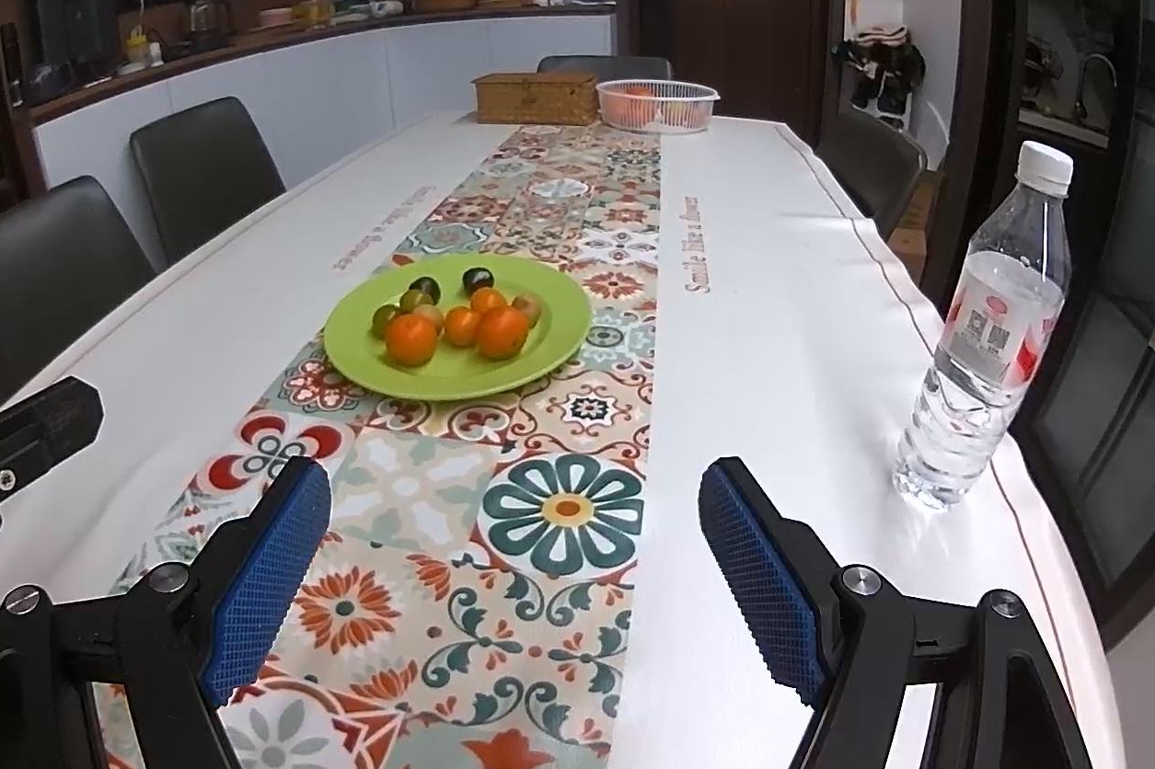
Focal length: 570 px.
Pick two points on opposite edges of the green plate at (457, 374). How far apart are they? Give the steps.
Physical span ≈ 21.8 cm
Edge pixels: (325, 327), (588, 327)
Apparent span = 588 − 325 = 263 px
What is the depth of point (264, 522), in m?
0.088
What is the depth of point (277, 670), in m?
0.218
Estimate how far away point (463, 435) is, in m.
0.369
